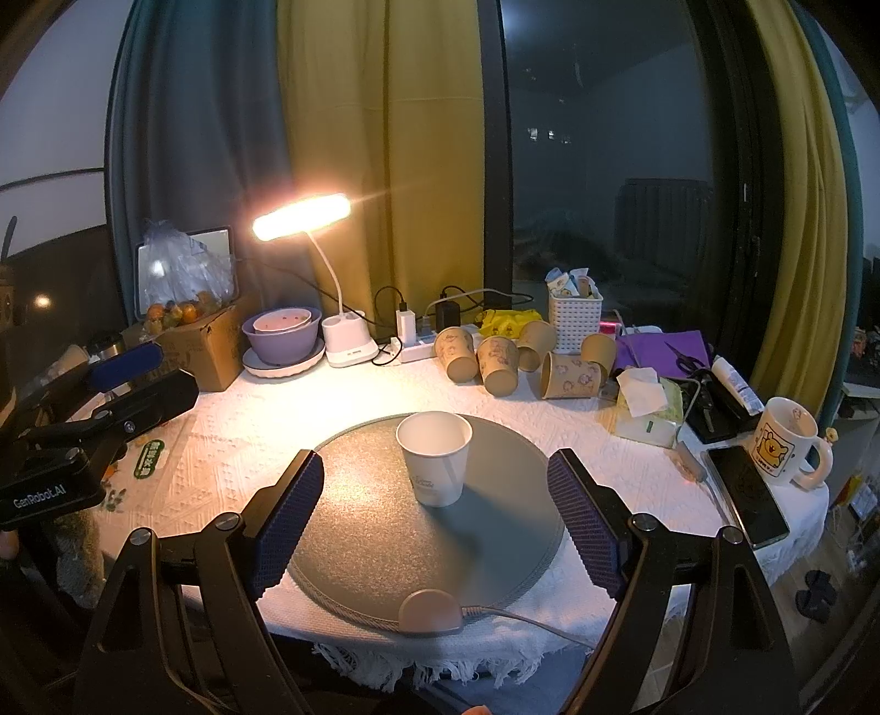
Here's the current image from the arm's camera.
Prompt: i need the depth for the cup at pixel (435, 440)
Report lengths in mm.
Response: 343 mm

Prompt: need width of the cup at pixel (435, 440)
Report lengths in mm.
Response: 58 mm

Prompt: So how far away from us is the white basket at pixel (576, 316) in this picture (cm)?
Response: 59.5 cm

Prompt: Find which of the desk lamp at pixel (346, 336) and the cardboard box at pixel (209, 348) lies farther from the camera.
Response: the desk lamp

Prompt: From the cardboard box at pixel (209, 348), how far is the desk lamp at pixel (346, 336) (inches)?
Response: 10.7 in

